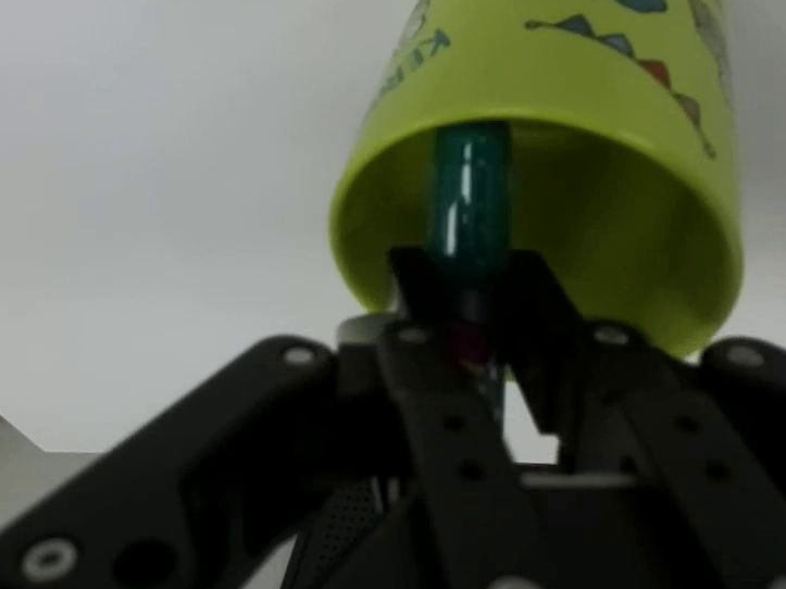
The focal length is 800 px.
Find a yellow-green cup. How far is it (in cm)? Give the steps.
Position in the image: (561, 40)
Opposite edges: (381, 84), (733, 136)
Span in the image = √((733 - 381)² + (136 - 84)²) = 356 px
Physical span ≈ 7.5 cm
Depth = focal length × physical span / span in the image = 800 × 7.5 / 356 = 16.9 cm
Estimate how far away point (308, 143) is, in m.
0.303
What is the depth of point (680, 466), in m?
0.090
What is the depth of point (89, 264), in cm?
41.0
